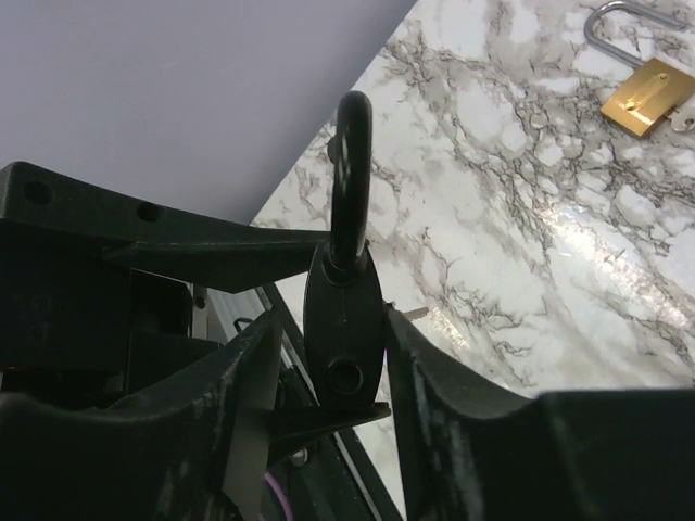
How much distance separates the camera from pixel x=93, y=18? 42.9 cm
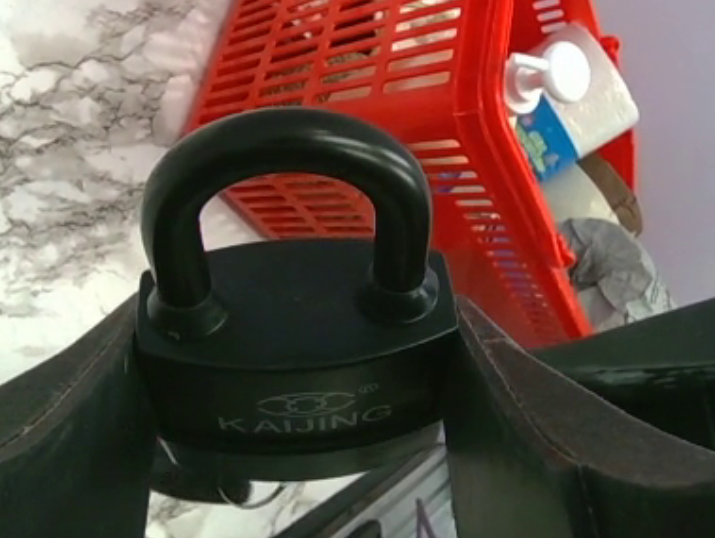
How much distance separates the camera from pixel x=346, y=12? 46.6 cm
